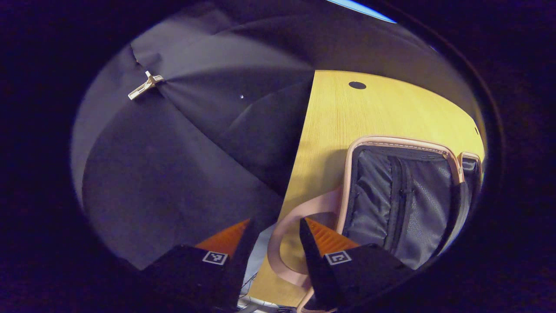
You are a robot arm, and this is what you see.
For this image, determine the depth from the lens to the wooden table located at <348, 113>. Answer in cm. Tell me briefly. About 27.5 cm from the camera.
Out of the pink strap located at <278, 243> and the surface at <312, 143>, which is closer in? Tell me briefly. The pink strap located at <278, 243> is nearer the lens.
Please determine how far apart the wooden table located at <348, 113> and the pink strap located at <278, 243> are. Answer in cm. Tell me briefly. My estimate is 31.4 cm.
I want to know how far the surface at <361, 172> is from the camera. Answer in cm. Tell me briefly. It's roughly 15.4 cm from the lens.
